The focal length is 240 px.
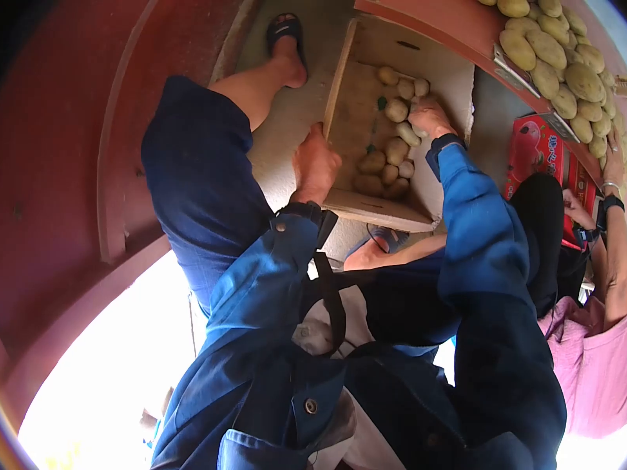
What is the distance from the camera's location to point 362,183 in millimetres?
617

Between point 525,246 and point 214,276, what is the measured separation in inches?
15.78

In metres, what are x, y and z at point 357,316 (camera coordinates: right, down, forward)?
(0.074, 0.138, 0.391)

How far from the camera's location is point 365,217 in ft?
1.473

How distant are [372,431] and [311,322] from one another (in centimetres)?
22.6

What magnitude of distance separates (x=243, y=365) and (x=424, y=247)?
0.385 metres

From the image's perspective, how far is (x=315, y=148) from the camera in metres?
0.384

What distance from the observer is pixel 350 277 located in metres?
0.450

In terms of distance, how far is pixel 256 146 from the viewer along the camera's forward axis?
0.610m

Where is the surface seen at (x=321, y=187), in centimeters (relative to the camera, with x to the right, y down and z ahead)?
(1.2, -7.4, 37.6)

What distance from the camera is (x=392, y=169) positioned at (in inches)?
23.86

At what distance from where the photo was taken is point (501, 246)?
210mm

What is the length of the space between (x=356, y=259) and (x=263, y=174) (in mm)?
344

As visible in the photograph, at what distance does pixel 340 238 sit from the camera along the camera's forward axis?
703mm

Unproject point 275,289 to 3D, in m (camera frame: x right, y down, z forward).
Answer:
(-0.046, 0.065, 0.285)

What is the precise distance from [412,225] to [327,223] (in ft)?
0.555

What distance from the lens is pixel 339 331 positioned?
1.146 ft
